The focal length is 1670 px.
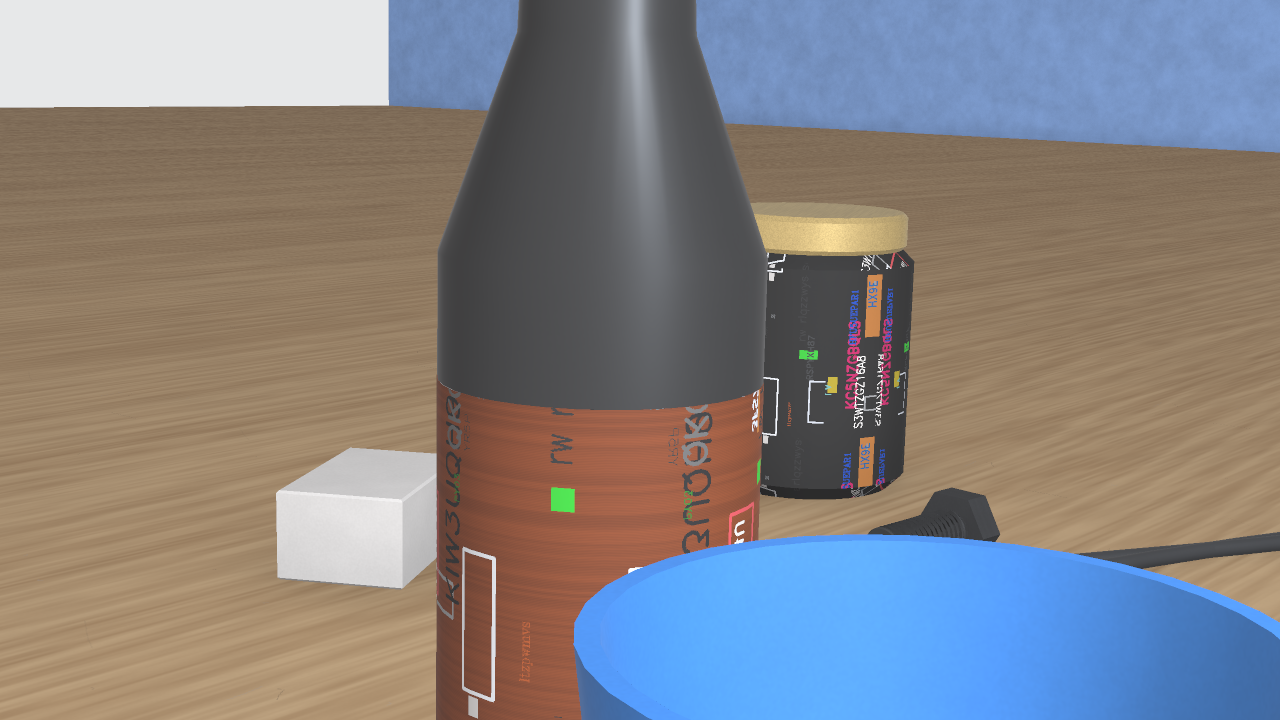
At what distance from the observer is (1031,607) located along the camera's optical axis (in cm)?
22.6

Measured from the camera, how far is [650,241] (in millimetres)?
277

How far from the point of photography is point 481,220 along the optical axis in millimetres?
285

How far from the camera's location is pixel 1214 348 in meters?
1.07

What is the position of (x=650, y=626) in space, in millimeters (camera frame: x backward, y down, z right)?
(-211, 34, 1)

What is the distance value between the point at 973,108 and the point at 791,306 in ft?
12.61

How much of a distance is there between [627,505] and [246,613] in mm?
274

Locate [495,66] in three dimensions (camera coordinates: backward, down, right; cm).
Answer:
(-551.6, -97.0, -47.8)

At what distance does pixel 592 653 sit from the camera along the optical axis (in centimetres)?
18.3

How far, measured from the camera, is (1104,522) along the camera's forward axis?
0.65 meters

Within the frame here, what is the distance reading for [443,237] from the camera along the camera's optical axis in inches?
11.71

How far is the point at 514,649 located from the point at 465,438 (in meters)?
0.04

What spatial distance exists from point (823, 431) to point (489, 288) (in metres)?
0.40

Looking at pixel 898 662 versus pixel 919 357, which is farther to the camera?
pixel 919 357

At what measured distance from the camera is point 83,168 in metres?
2.44

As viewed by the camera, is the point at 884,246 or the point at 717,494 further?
the point at 884,246

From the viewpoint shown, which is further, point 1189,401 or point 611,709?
point 1189,401

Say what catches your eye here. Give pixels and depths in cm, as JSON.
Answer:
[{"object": "jar", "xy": [834, 348], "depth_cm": 65.7}]
